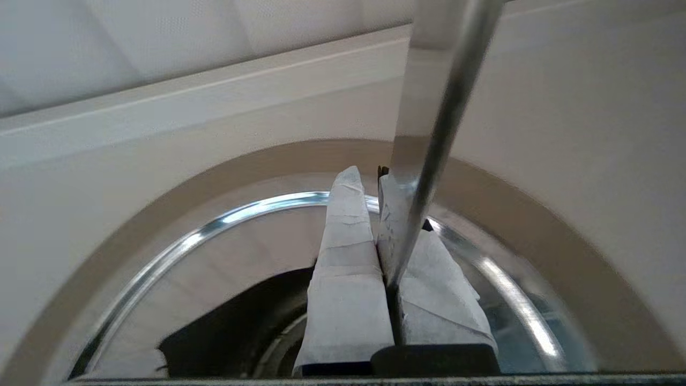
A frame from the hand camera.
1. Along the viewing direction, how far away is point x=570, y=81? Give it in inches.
8.8 inches
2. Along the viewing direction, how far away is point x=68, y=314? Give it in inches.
6.9 inches
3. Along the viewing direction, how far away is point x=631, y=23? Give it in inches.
9.4 inches
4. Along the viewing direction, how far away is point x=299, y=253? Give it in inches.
7.1 inches
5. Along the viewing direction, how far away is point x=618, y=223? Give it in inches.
6.9 inches
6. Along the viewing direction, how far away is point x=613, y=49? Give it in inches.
9.1 inches
